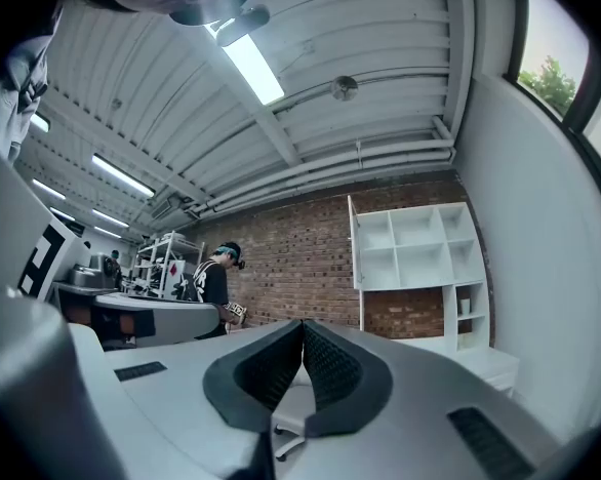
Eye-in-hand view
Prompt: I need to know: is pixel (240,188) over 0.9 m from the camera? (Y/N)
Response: Y

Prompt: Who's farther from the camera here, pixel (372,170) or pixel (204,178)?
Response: pixel (204,178)

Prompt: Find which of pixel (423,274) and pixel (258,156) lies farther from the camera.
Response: pixel (258,156)

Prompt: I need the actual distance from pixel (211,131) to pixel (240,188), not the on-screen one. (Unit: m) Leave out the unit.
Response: 0.82

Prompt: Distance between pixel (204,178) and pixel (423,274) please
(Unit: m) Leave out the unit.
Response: 3.28

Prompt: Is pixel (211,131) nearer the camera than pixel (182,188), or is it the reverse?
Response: pixel (211,131)

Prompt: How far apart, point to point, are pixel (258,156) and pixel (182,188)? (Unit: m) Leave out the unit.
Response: 1.56

